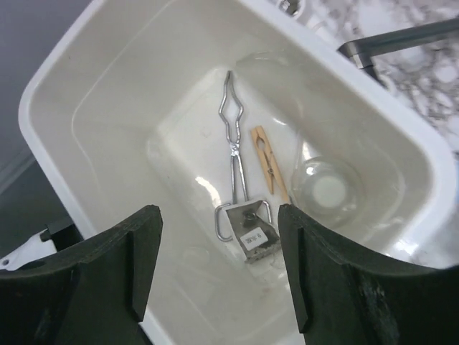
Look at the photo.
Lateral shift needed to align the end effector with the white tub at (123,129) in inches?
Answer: 5.4 left
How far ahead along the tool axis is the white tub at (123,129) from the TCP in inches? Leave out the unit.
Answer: 8.2
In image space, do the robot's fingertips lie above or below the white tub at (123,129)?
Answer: below
